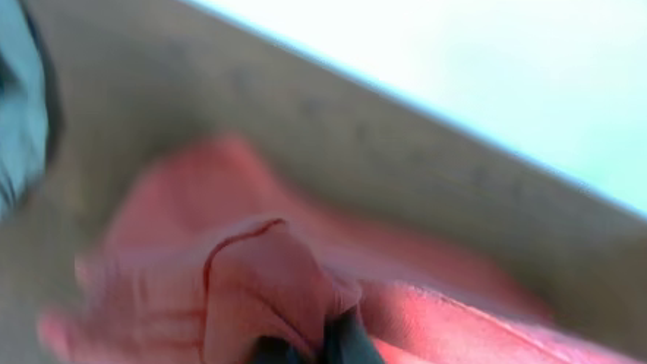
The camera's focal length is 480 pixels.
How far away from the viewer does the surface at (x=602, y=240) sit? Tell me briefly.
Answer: The z-distance from the camera to the surface at (x=602, y=240) is 93.9 cm.
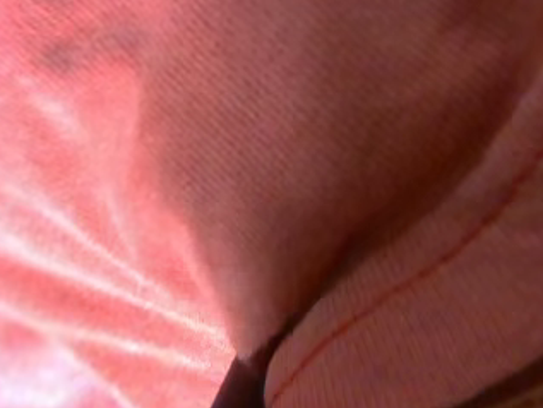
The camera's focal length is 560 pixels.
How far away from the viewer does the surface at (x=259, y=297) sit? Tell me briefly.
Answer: The z-distance from the camera to the surface at (x=259, y=297) is 8.7 cm.
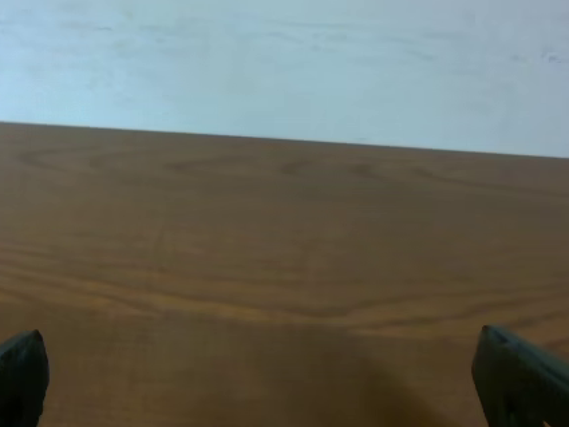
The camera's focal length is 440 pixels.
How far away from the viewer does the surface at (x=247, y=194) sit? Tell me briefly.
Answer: The z-distance from the camera to the surface at (x=247, y=194) is 47.4 cm.
